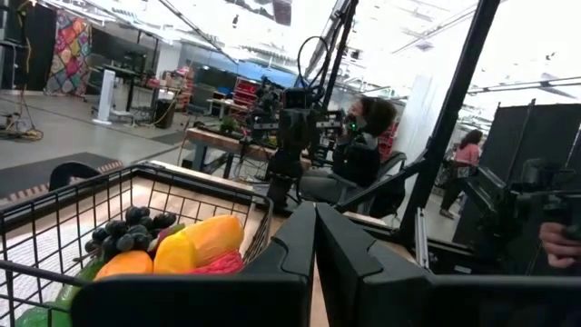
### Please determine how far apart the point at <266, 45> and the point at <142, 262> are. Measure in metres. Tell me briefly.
Taking depth into account, the point at <266, 45> and the point at <142, 262> are 5.17 meters apart.

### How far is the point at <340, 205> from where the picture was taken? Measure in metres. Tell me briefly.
From where the picture was taken, the point at <340, 205> is about 0.77 meters away.

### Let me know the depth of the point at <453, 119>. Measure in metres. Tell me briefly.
Along the camera's viewing axis, the point at <453, 119> is 0.72 meters out.

